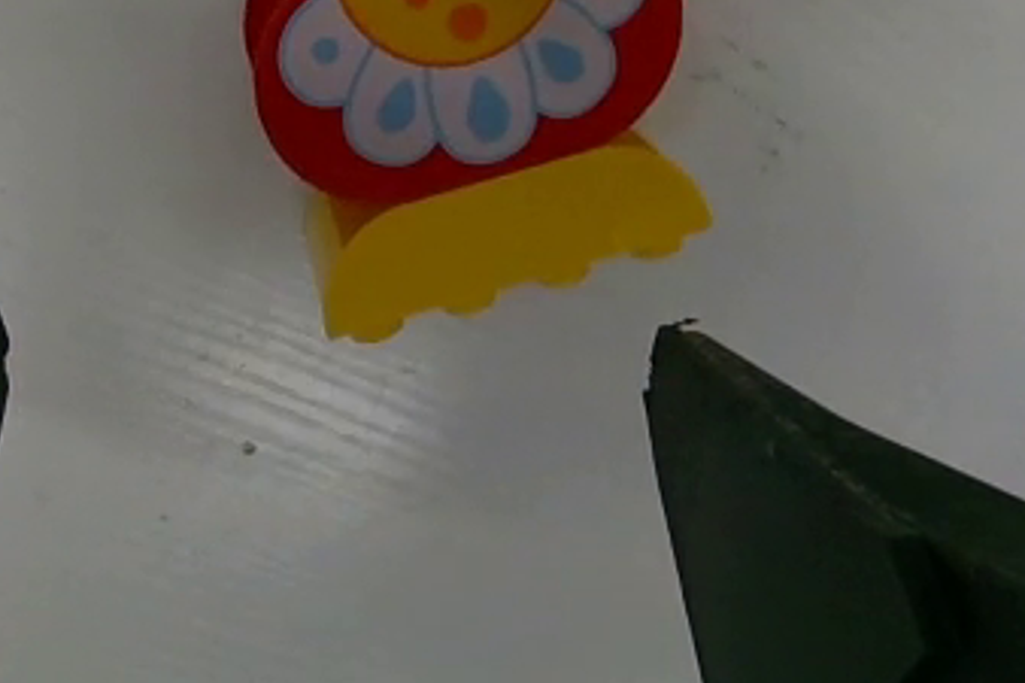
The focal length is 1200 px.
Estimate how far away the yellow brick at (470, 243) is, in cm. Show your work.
Real size ≈ 6.1 cm
Opposite edges: (317, 274), (704, 198)
Apparent size = √((704 − 317)² + (274 − 198)²) = 394 px
Distance = focal length × real size ÷ apparent size = 1200 × 6.1 ÷ 394 = 18.6 cm
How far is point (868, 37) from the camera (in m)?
0.215
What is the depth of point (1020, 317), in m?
0.246
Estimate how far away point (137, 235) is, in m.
0.210
